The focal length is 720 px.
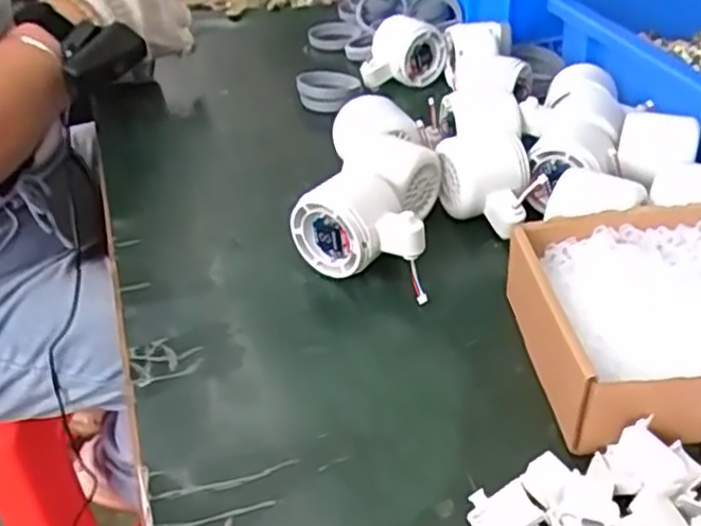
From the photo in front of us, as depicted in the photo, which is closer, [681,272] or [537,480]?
[537,480]

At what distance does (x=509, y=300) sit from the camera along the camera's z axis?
0.433 metres

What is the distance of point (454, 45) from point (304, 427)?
0.445 meters

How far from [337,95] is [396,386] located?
36.3cm

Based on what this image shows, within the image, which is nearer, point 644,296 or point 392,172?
point 644,296

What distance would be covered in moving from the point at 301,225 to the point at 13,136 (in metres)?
0.246

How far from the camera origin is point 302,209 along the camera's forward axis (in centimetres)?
45.4

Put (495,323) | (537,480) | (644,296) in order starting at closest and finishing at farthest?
(537,480), (644,296), (495,323)

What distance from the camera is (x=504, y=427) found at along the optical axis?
365 mm

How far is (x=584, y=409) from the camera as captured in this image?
12.83 inches

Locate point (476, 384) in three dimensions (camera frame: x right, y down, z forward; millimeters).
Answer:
(70, 67, 391)

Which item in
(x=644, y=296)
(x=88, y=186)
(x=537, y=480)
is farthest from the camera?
(x=88, y=186)

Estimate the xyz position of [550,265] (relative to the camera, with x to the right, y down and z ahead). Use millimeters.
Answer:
(117, 2, 414)

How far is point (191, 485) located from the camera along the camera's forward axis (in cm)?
33.8

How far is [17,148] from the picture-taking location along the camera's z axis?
0.554 meters

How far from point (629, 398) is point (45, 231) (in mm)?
599

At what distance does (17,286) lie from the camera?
70.1 cm

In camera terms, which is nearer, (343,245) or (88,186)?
(343,245)

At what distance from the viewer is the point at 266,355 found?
0.416m

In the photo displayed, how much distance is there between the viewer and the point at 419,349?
1.356 ft

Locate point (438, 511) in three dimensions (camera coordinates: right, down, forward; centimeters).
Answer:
(4.1, 11.5, 32.5)

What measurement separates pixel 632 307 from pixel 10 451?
0.715 meters

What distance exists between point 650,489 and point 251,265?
0.277 m
